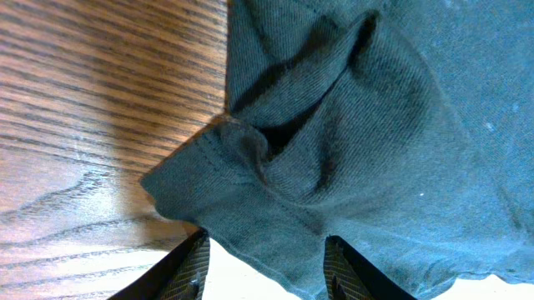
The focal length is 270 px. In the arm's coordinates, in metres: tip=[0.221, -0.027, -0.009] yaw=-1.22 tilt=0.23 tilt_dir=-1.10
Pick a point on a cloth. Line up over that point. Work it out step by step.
Cloth: at (371, 150)
Spot straight below the gripper: (263, 239)
Gap right in the image ≈ 0.032 m
Gap up in the image ≈ 0.036 m
Image right, in the arm's axes = (cos(yaw), sin(yaw)) = (cos(-1.22), sin(-1.22)) = (0.344, -0.939)
Image up, in the arm's axes = (-sin(yaw), cos(yaw)) = (0.939, 0.344)
Move = gap right × image right + gap up × image up = 0.032 × (0.344, -0.939) + 0.036 × (0.939, 0.344) = (0.045, -0.018) m
New position = tip + move = (0.221, -0.027) + (0.045, -0.018) = (0.266, -0.045) m
Length of the move = √(0.045² + (-0.018)²) = 0.048 m
Lined up before moving (within 0.02 m)? 0.048 ≥ 0.02, so no
